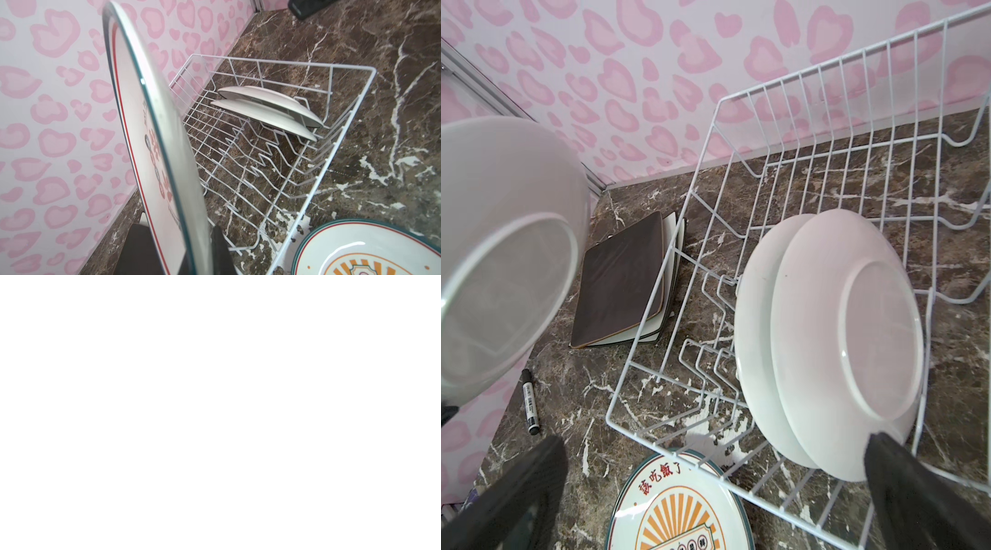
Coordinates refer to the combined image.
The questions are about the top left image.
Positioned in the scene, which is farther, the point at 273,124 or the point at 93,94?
the point at 93,94

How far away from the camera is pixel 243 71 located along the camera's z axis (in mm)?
575

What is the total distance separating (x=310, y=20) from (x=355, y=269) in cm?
58.0

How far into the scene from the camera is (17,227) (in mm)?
379

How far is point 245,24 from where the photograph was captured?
2.372 ft

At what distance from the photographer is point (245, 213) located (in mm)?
366

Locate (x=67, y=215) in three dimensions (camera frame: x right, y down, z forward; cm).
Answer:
(-42.9, 20.6, 45.3)

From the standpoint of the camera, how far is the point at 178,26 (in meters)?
0.530

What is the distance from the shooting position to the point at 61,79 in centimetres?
36.9

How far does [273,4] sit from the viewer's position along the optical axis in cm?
72.0

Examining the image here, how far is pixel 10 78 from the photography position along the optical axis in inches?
12.33

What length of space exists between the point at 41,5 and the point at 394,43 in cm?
73.5

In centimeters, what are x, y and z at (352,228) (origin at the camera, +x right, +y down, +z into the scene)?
(19.2, 12.4, 27.2)

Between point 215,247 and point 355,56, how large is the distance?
51.7cm

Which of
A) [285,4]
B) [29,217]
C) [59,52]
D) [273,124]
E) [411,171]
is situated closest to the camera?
[273,124]

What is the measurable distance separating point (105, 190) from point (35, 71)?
0.335m

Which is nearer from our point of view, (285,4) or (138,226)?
(138,226)

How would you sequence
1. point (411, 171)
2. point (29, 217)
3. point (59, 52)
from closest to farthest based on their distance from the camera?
point (411, 171)
point (59, 52)
point (29, 217)

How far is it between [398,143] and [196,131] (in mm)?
439

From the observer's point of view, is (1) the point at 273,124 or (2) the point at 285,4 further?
(2) the point at 285,4

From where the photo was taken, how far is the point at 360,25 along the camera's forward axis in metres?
0.459

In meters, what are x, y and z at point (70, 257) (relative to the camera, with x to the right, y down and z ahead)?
(-0.452, 0.337, 0.488)

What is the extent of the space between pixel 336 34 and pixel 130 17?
53.8 centimetres
